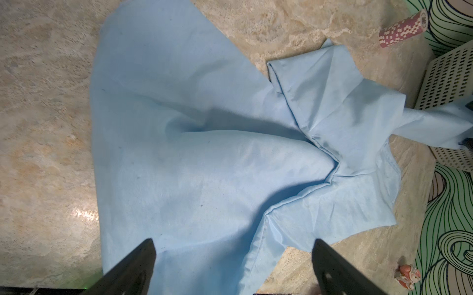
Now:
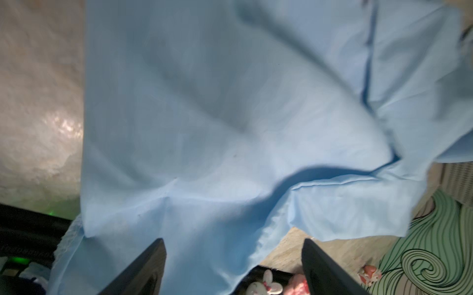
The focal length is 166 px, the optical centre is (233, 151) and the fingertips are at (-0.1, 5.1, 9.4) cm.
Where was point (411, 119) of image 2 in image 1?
[338, 129]
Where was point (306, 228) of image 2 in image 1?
[294, 243]
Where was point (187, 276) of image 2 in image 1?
out of view
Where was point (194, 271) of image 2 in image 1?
out of view
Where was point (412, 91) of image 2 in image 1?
[328, 111]
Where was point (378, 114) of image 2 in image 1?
[309, 135]
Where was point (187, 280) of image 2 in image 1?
out of view
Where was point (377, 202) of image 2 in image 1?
[342, 202]
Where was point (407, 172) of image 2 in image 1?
[354, 170]
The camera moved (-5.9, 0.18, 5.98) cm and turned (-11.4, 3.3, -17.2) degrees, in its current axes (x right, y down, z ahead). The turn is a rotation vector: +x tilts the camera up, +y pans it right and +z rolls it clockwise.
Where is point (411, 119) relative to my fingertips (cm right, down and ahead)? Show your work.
Match in image 1: (338, 129)
Lens distortion: small
Without the rotation = (338, 129) rotated by (11.4, -3.3, 17.2) degrees = (334, 127)
Shift in x = 334 - 411 = -77 px
Pixels from centre = 334 - 233 = 101 px
Depth = (focal length · move right - pixels from centre · move ahead) / shift = (166 · (-5.9) - 101 · 5.98) / (-77) = (-979.4 - 603.98) / (-77) = -1583.38 / (-77) = 20.6 cm
Right of the camera ≈ 22.1 cm
Down from the camera ≈ -3.7 cm
From the fingertips = (right, down, depth) - fingertips = (22.1, -3.7, 20.6) - (-0.1, 5.1, 9.4) = (22.2, -8.8, 11.2) cm
Between the fingers? no
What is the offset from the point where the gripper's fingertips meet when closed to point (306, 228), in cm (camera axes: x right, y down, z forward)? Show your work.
Match in image 1: (294, 243)
Lens distortion: small
Without the rotation = (294, 243) rotated by (11.4, -3.3, 17.2) degrees = (257, 214)
Shift in x = 257 - 306 = -49 px
Pixels from centre = 257 - 233 = 24 px
Depth = (focal length · move right - pixels from centre · move ahead) / shift = (166 · (-5.9) - 24 · 5.98) / (-49) = (-979.4 - 143.52) / (-49) = -1122.92 / (-49) = 22.9 cm
Right of the camera ≈ 10.1 cm
Down from the camera ≈ 10.0 cm
From the fingertips = (right, down, depth) - fingertips = (10.1, 10.0, 22.9) - (-0.1, 5.1, 9.4) = (10.2, 4.9, 13.5) cm
Between the fingers? no
